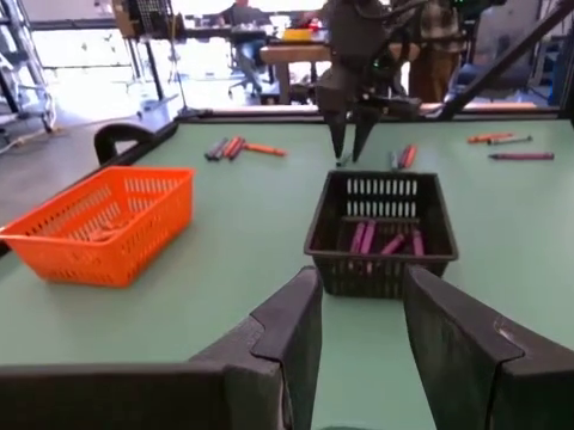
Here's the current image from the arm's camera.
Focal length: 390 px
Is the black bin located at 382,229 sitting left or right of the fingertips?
That's right.

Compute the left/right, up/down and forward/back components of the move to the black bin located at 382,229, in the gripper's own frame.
It's 1.9 inches right, 3.8 inches down and 11.3 inches forward in the gripper's frame.

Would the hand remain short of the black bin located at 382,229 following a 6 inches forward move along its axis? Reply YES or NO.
YES

